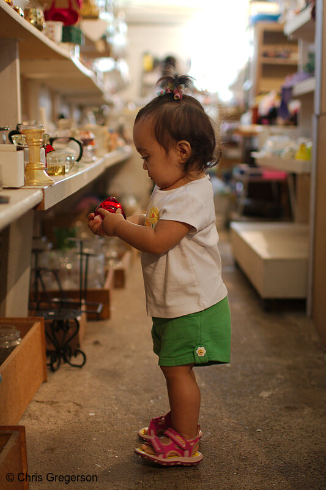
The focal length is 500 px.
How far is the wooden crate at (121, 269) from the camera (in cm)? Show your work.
Edge pixels: (126, 251), (118, 289)
True size ≈ 25.2 cm
Apparent size = √((126 − 118)² + (289 − 251)²) = 39 px
Distance = focal length × true size ÷ apparent size = 500 × 25.2 ÷ 39 = 323.1 cm
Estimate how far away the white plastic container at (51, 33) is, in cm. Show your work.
Edge pixels: (56, 21), (56, 43)
True size ≈ 9.3 cm
Apparent size = 43 − 21 = 22 px
Distance = focal length × true size ÷ apparent size = 500 × 9.3 ÷ 22 = 211.4 cm
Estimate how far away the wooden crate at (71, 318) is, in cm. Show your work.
Edge pixels: (29, 314), (86, 314)
True size ≈ 24.9 cm
Apparent size = 86 − 29 = 57 px
Distance = focal length × true size ÷ apparent size = 500 × 24.9 ÷ 57 = 218.4 cm
